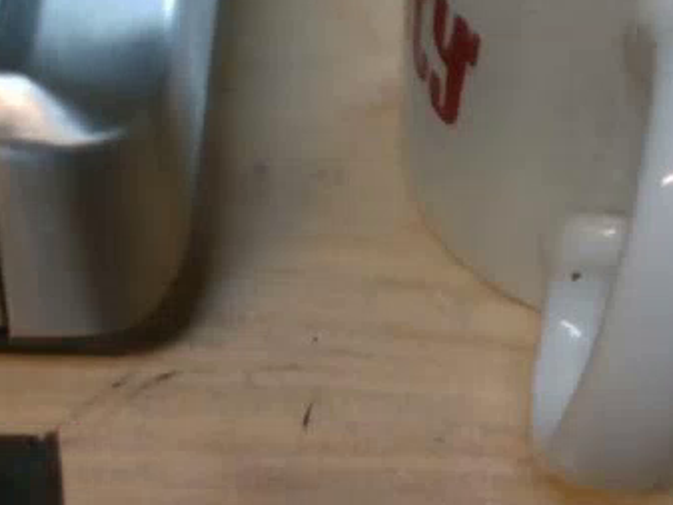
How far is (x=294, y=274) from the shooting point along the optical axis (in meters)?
0.217

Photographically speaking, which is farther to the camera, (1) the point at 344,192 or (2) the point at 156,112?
(1) the point at 344,192

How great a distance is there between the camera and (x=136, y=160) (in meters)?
0.176

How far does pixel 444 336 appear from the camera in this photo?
0.212m

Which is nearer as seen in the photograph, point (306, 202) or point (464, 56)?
point (464, 56)

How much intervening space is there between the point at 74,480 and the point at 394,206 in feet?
0.246

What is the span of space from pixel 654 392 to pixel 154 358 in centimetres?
9.5

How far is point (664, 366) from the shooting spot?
0.137 metres

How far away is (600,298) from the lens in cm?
18.8

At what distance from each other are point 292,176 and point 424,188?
0.027 metres

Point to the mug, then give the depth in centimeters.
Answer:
(570, 22), 15.4 centimeters

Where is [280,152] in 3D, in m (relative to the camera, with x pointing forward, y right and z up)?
(0.231, -0.011, 0.019)

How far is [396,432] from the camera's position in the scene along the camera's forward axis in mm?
202

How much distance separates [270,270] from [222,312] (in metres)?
0.012

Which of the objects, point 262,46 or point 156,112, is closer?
point 156,112

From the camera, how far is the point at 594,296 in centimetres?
18.9

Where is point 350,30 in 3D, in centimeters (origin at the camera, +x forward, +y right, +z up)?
(24.9, 0.3, 4.6)

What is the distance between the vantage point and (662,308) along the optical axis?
133 millimetres
